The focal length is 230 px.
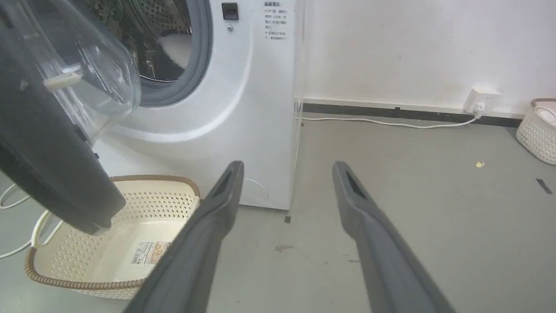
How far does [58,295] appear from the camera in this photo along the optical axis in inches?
18.83

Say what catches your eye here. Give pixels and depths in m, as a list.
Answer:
- cream perforated basket (164, 193): 0.555 m

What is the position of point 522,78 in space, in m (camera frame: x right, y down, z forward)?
(0.909, -0.289, 0.765)

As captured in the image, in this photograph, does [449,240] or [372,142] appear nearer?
[449,240]

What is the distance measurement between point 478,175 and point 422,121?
304mm

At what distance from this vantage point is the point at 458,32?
708 mm

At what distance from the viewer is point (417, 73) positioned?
814 millimetres

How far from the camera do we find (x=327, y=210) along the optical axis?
2.072 feet

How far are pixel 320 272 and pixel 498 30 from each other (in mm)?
951

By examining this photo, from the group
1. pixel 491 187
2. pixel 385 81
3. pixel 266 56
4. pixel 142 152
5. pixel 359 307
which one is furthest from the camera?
pixel 385 81

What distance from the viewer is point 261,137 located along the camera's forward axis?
1.433 ft

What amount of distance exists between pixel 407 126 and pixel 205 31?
86.0cm

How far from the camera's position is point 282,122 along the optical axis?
1.327 ft

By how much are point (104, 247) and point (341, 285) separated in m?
0.58

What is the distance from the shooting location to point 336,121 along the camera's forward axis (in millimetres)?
952

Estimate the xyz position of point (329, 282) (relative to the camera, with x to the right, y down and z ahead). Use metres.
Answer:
(0.115, 0.281, 0.494)

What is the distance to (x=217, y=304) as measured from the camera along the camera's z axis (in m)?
0.47
